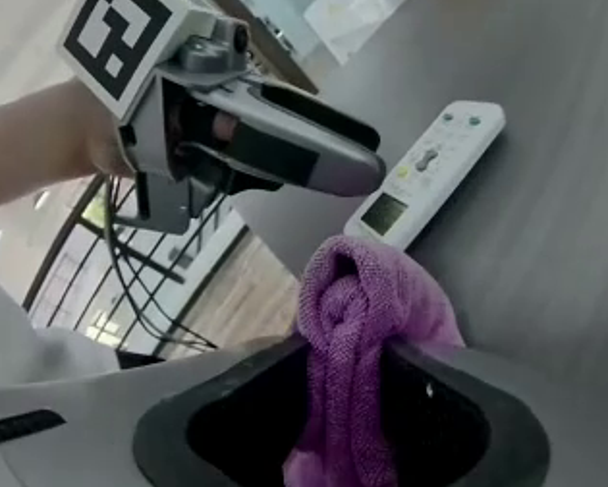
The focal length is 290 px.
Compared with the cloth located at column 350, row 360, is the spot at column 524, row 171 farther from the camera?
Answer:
Yes
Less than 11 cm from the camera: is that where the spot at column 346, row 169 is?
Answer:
No
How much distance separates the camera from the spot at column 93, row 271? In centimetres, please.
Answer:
235.7 cm
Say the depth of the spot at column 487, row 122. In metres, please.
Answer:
0.153 m
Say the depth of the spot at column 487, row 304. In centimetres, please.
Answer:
13.1 cm
